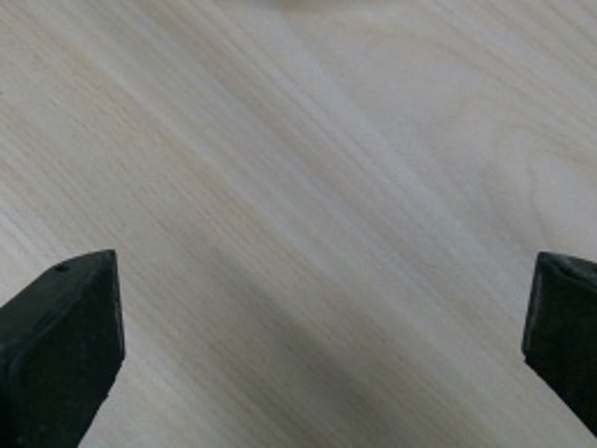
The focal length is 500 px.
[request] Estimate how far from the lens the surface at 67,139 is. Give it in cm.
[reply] 14.1 cm
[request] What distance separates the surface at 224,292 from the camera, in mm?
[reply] 136 mm
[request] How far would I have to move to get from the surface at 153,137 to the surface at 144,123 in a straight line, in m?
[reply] 0.005 m
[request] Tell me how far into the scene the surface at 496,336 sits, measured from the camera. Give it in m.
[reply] 0.138 m
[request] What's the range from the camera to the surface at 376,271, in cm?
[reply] 13.9 cm
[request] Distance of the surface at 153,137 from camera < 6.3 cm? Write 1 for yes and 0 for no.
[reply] 0
